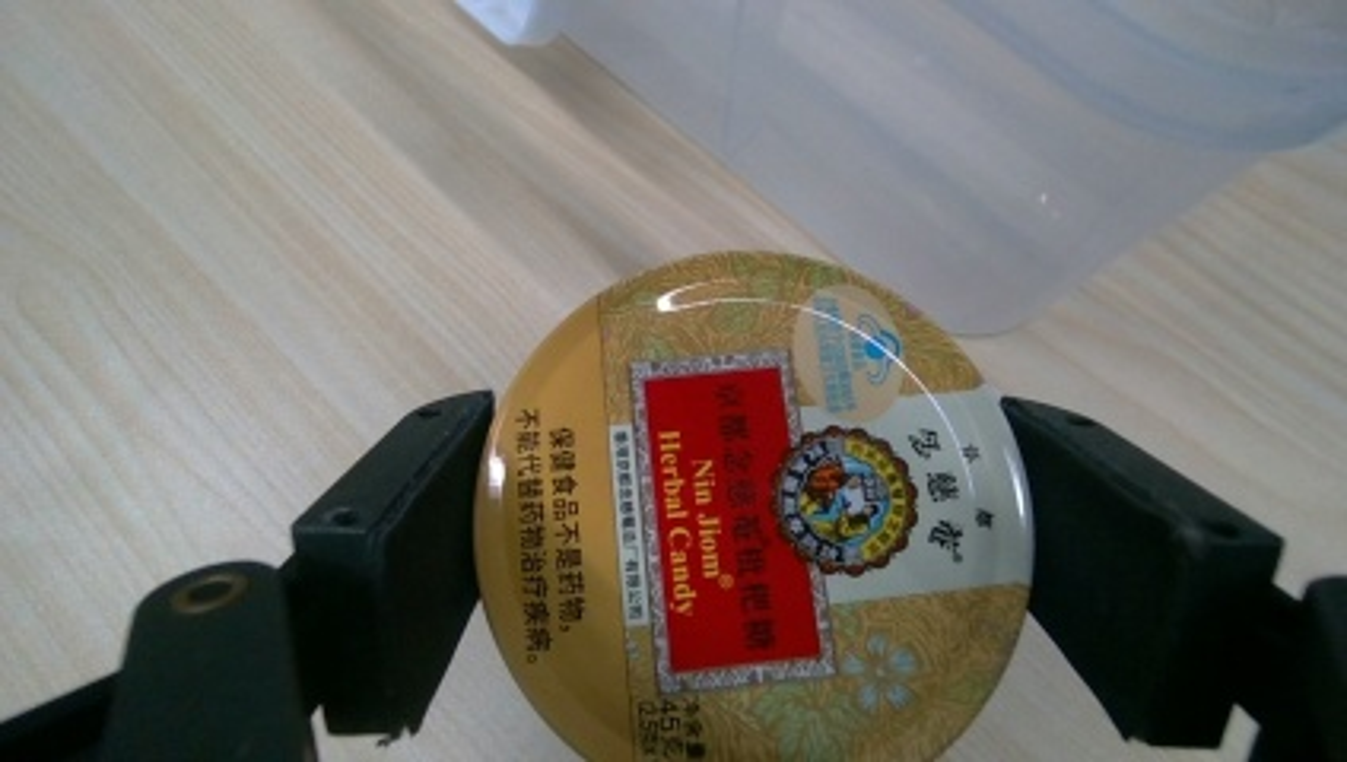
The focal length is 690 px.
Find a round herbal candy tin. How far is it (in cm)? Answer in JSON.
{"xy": [754, 534], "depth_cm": 7.8}
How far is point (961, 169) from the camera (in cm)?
20.1
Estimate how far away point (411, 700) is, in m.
0.07
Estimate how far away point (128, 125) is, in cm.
19.7
